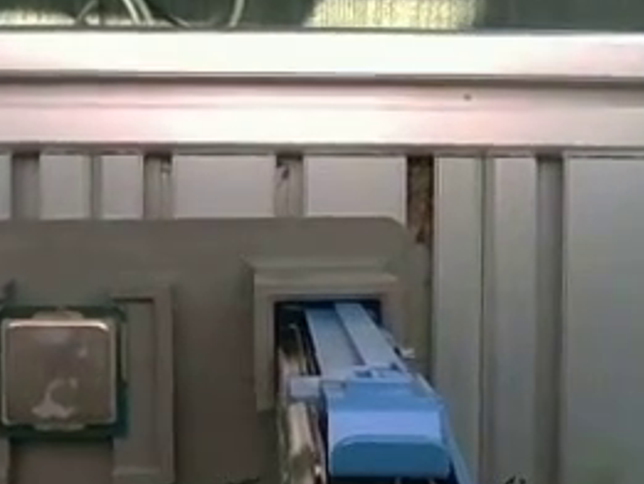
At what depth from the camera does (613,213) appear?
0.987 feet

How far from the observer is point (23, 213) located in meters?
0.29

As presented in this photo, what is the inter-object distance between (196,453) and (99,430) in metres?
0.03

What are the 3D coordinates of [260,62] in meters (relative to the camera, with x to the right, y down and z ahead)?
(-0.019, -0.054, 0.292)

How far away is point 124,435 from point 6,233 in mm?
68

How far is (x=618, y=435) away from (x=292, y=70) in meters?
0.15

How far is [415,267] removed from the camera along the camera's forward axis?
0.991 ft

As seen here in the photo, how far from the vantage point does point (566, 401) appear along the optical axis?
304mm

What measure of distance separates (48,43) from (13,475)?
5.04 inches

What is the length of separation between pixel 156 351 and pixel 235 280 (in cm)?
3.1

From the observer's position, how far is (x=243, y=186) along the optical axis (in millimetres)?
294

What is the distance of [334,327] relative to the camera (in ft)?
0.75

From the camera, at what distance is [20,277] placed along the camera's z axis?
11.09 inches

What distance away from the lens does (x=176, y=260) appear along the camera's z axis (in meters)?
0.29

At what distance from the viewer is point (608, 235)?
0.988 ft

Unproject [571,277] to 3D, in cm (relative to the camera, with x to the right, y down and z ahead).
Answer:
(7.6, 1.1, 30.1)

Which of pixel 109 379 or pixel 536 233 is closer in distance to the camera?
pixel 109 379

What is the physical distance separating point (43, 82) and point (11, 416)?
9.8cm

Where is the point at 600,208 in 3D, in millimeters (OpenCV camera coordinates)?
(85, -10, 301)
